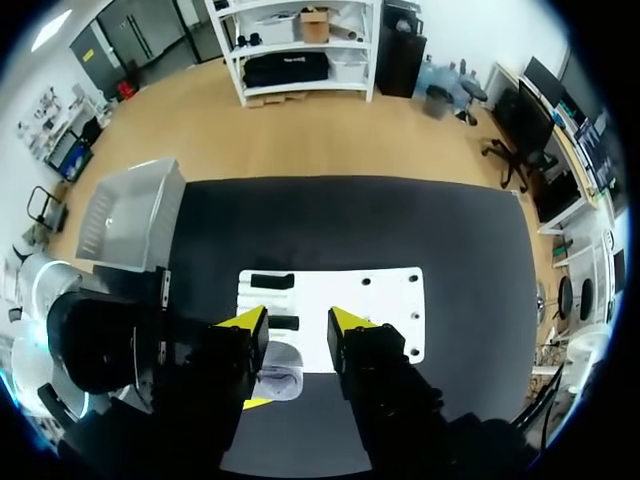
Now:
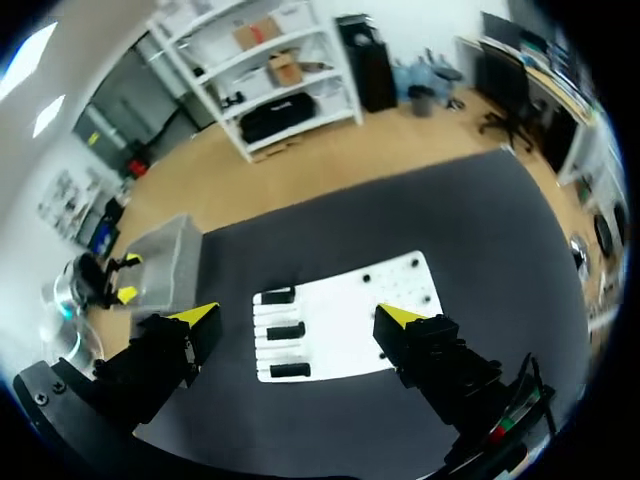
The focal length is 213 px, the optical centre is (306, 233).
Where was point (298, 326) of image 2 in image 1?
[290, 318]
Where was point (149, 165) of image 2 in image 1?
[138, 88]
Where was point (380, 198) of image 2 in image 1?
[394, 200]
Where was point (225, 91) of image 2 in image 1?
[242, 29]
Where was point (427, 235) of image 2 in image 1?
[429, 253]
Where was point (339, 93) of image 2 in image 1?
[359, 66]
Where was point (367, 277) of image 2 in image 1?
[367, 281]
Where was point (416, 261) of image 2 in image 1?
[415, 277]
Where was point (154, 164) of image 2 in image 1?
[143, 88]
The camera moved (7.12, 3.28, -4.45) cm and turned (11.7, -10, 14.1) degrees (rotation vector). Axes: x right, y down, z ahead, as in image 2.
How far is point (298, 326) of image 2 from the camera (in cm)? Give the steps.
Match in image 1: (290, 318)
Lens distortion: too large to triangulate
Estimated depth ~ 28.9 cm
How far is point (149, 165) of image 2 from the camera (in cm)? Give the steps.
Match in image 1: (138, 88)
Lens distortion: too large to triangulate
Estimated depth ~ 346.5 cm
